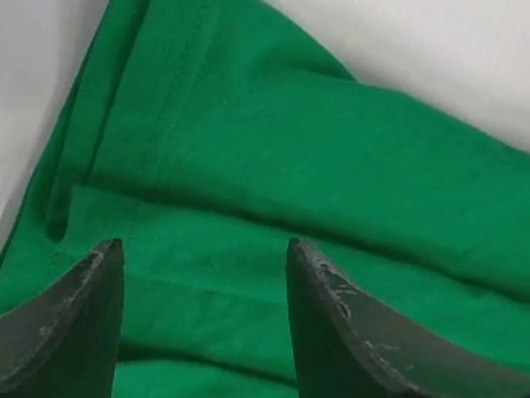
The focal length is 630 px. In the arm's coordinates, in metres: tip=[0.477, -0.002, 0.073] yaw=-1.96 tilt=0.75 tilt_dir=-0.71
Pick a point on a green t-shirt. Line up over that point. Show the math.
Green t-shirt: pixel (215, 137)
Where the gripper would land: (152, 200)
Error right in the picture ≈ 0.020 m
Error up in the picture ≈ 0.019 m
Picture right, in the arm's axes = (cos(yaw), sin(yaw)) = (cos(-1.96), sin(-1.96)) = (-0.379, -0.925)
Picture up, in the arm's axes = (-sin(yaw), cos(yaw)) = (0.925, -0.379)
Move = error right × picture right + error up × picture up = 0.020 × (-0.379, -0.925) + 0.019 × (0.925, -0.379) = (0.010, -0.026) m
New position = tip + move = (0.477, -0.002) + (0.010, -0.026) = (0.487, -0.028) m
Distance to move = √(0.010² + (-0.026)²) = 0.028 m
Lined up to begin with (within 0.02 m)? 0.028 ≥ 0.02, so no
